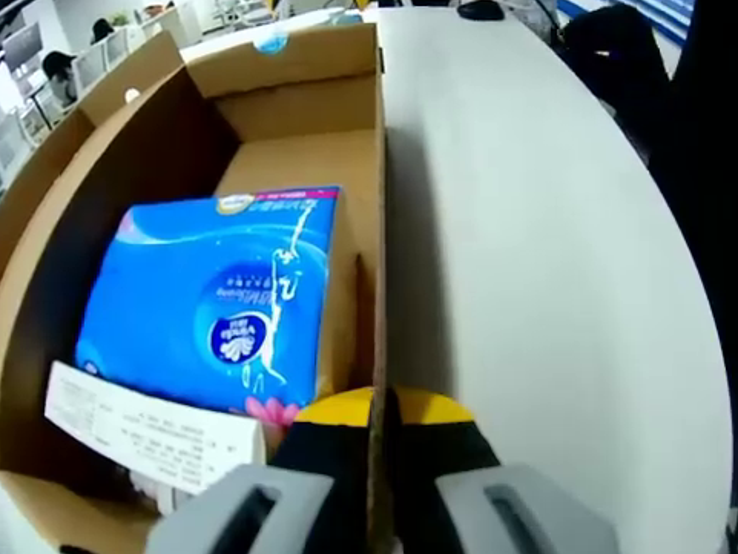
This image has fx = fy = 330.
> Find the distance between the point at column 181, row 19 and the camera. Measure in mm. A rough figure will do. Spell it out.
Two thousand four hundred seventy-one millimetres.
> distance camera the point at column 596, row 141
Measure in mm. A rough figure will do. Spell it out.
Two hundred twenty-four millimetres.
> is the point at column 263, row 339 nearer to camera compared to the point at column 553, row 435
Yes.
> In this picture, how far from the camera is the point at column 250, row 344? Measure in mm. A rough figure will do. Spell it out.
Ninety-seven millimetres.
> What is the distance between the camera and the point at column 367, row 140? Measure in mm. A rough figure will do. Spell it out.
Two hundred thirty-five millimetres.
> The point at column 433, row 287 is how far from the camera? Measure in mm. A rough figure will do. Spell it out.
One hundred seventy-two millimetres.
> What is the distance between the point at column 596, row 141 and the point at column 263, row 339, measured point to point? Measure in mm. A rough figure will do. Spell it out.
Three hundred six millimetres.
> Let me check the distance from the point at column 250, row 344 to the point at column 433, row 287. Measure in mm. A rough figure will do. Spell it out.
One hundred five millimetres.
